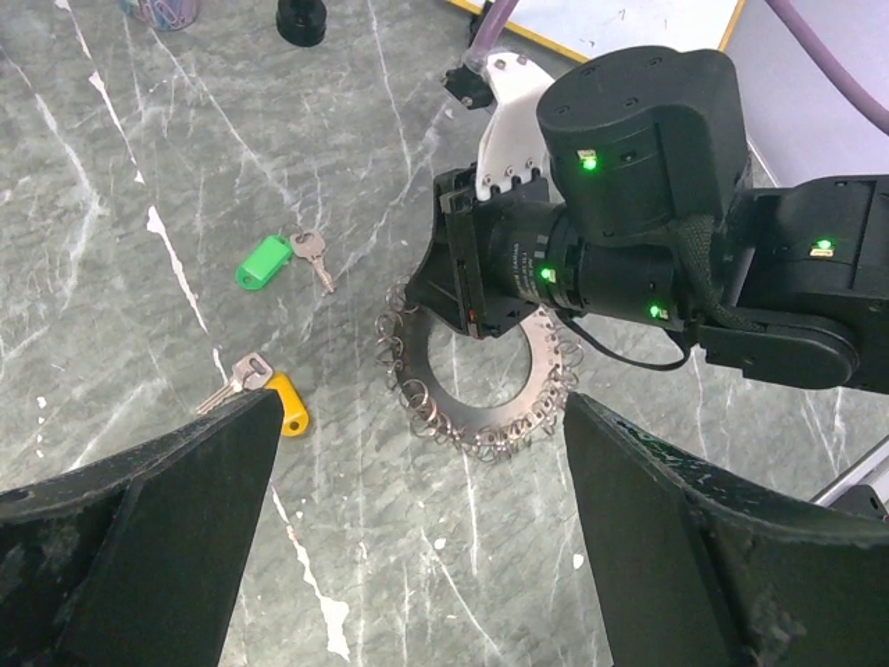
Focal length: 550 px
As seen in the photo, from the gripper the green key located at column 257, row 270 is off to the left.
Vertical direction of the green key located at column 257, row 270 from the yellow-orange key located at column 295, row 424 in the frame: up
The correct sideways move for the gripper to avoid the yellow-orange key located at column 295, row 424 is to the right.
